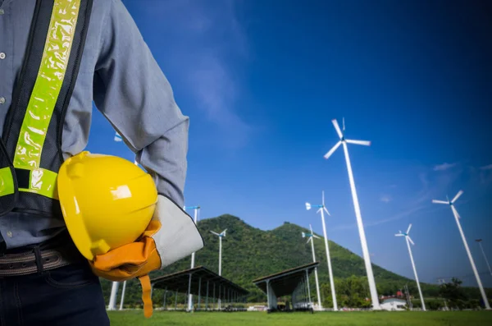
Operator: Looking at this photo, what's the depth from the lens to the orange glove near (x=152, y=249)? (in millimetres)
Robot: 768mm.
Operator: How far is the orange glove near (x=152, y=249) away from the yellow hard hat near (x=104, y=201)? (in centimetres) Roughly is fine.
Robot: 15cm.
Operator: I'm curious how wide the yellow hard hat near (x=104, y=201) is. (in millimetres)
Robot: 222mm.
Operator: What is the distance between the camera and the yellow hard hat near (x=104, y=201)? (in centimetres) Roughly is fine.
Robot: 77cm.
